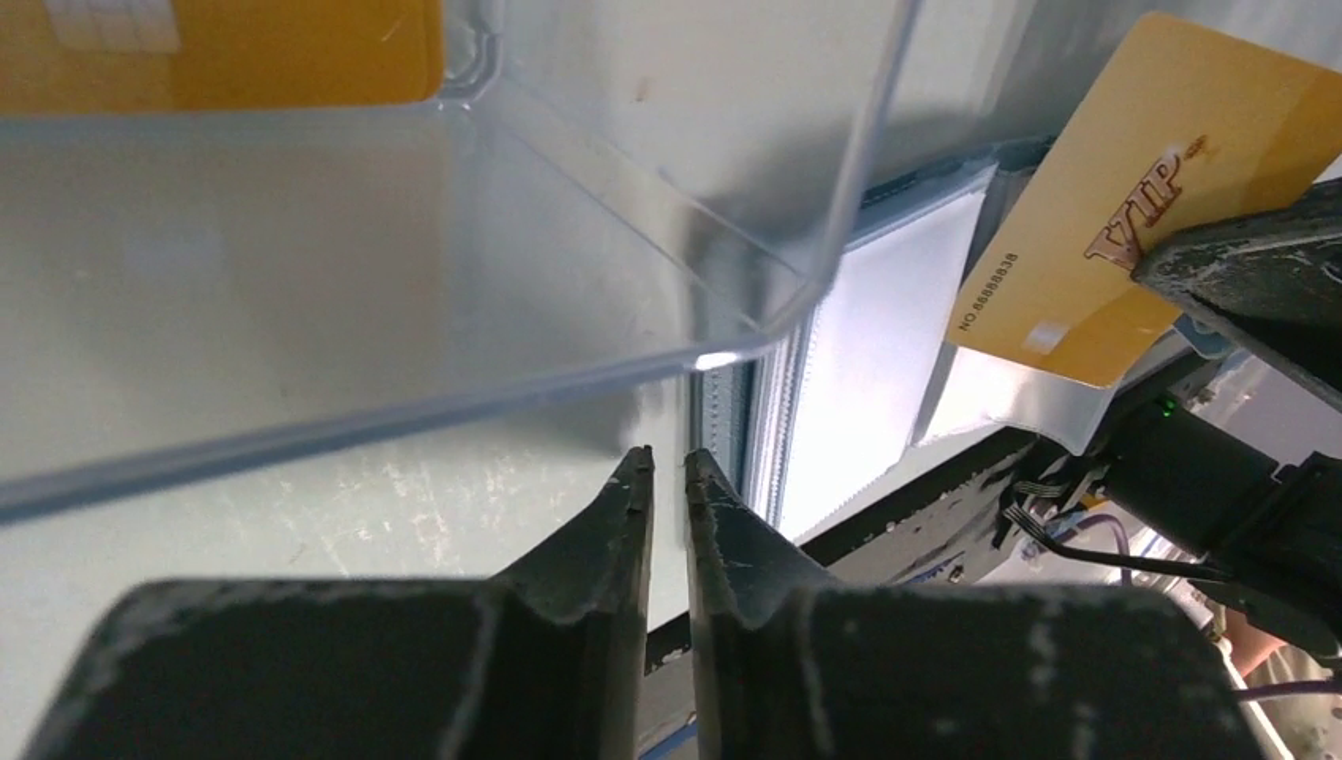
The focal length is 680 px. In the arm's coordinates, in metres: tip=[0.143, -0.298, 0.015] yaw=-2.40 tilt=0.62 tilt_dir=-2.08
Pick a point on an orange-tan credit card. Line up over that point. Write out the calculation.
Orange-tan credit card: at (1200, 141)
Going straight down, the gripper lands at: (649, 446)
Error right in the image ≈ 0.114 m
Error up in the image ≈ 0.059 m
Image right, in the arm's axes = (cos(yaw), sin(yaw)) = (cos(-2.40), sin(-2.40)) = (-0.737, -0.675)
Image up, in the arm's axes = (-sin(yaw), cos(yaw)) = (0.675, -0.737)
Move = error right × image right + error up × image up = 0.114 × (-0.737, -0.675) + 0.059 × (0.675, -0.737) = (-0.044, -0.120) m
Target = tip + move = (0.143, -0.298) + (-0.044, -0.120) = (0.099, -0.418) m
Length of the move = √((-0.044)² + (-0.120)²) = 0.128 m
Lined up before the move (within 0.02 m)? 0.128 ≥ 0.02, so no
